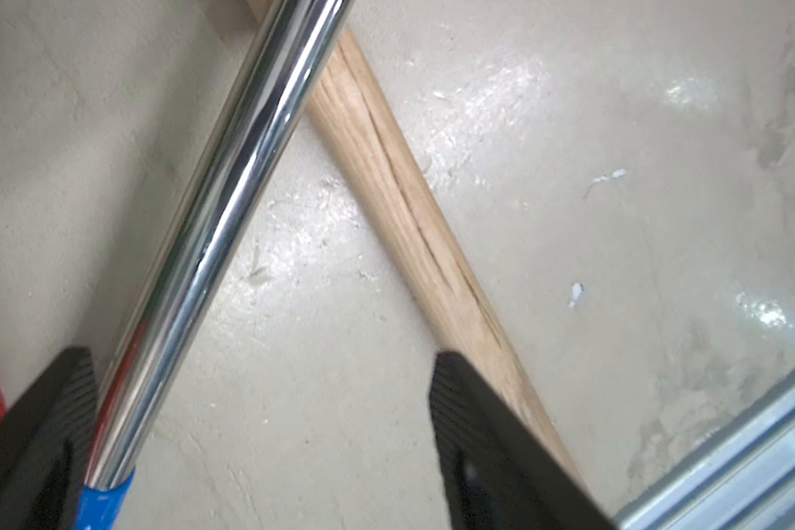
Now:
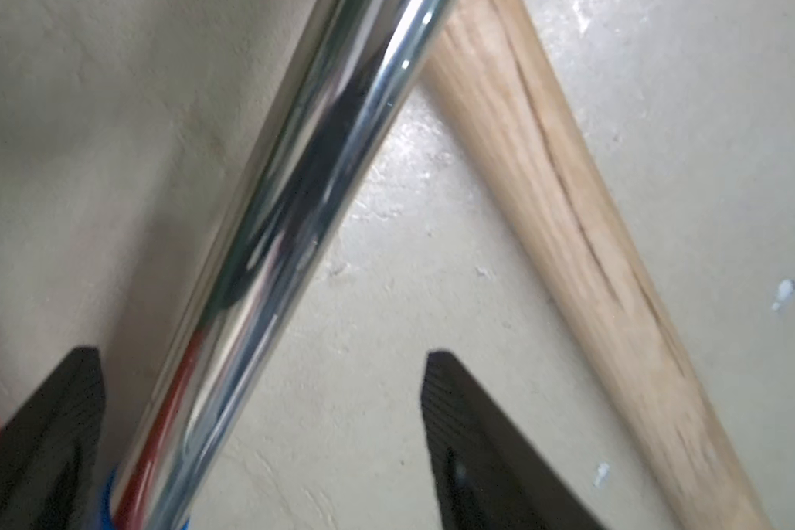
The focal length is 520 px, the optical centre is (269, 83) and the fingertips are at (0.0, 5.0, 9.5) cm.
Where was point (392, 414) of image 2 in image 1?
[299, 396]
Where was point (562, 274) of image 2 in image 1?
[410, 266]
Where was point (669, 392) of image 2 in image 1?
[492, 361]
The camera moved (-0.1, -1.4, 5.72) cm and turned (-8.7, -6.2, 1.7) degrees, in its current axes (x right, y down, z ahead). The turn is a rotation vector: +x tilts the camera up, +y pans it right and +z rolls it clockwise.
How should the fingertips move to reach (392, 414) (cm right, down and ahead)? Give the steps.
Same point in image 1: (299, 396)
Lens distortion: small
With the camera's turn undone = (299, 396) rotated by (8.7, 6.2, -1.7) degrees = (359, 298)
Parallax in y = 298 - 414 = -116 px
Pixels from centre = 298 - 83 = 215 px
Depth = (focal length * move down - pixels from centre * move ahead) / parallax = (520 * (-1.4) - 215 * 5.72) / (-116) = (-728 - 1229.8) / (-116) = -1957.8 / (-116) = 16.9 cm
Right of the camera ~ 4.0 cm
Down from the camera ~ 10.1 cm
From the fingertips = (right, down, depth) - fingertips = (4.0, 10.1, 16.9) - (0.0, 5.0, 9.5) = (4.0, 5.1, 7.4) cm
Would the fingertips close on that exact spot? no
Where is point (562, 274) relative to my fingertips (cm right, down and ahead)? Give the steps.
Same point in image 1: (410, 266)
Lens distortion: small
With the camera's turn undone = (410, 266) rotated by (8.7, 6.2, -1.7) degrees = (470, 181)
Parallax in y = 181 - 274 = -93 px
Pixels from centre = 181 - 83 = 98 px
Depth = (focal length * move down - pixels from centre * move ahead) / parallax = (520 * (-1.4) - 98 * 5.72) / (-93) = (-728 - 560.56) / (-93) = -1288.56 / (-93) = 13.9 cm
Right of the camera ~ 7.9 cm
Down from the camera ~ 4.8 cm
From the fingertips = (right, down, depth) - fingertips = (7.9, 4.8, 13.9) - (0.0, 5.0, 9.5) = (7.9, -0.2, 4.4) cm
Would the fingertips close on that exact spot? no
